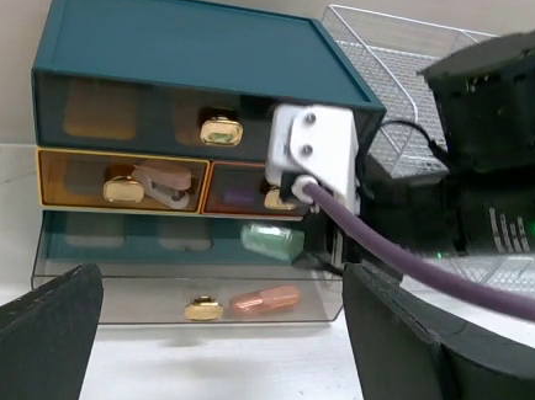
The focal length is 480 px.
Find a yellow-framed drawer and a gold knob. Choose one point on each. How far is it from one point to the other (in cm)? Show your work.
Yellow-framed drawer: pixel (86, 181), depth ≈ 46.4 cm
Gold knob: pixel (202, 308), depth ≈ 47.2 cm
Difference across the image ≈ 16.6 cm
Depth difference = 47.2 − 46.4 = 0.8 cm
Total distance = √(difference across the image² + depth difference²) = √(16.6² + 0.8²) = 16.6 cm
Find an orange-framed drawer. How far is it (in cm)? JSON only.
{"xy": [234, 187], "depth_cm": 50.4}
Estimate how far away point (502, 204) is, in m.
0.26
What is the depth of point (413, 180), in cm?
30.7
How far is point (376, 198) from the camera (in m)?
0.32
